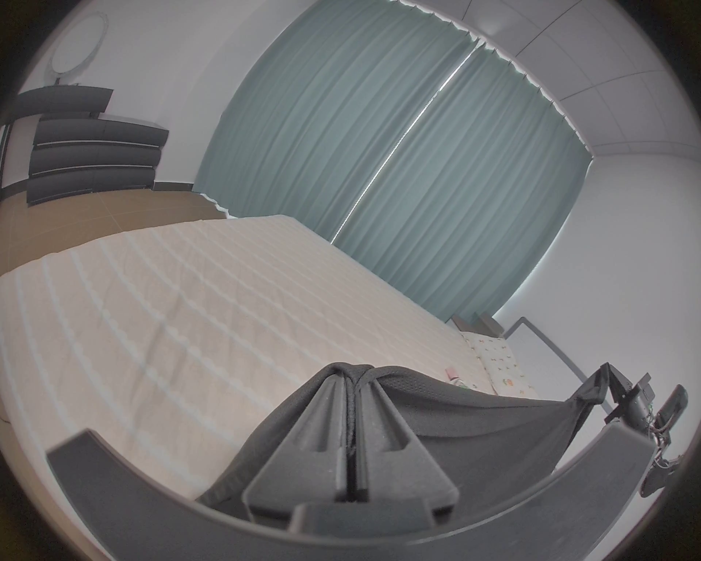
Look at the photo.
Please tell me the depth of the surface at (335, 206) as seen from the camera.
4.9 feet
Say the depth of the surface at (464, 252).
4.8 feet
Quick check: how far is the surface at (197, 292) from the surface at (223, 216)?
5.7 feet
is the surface at (305, 190) nearer to camera compared to the surface at (197, 292)
Nope
The surface at (391, 184) closer than the surface at (223, 216)?
Yep
Let me check the distance from the surface at (305, 190) to the surface at (335, 206).
1.0 feet
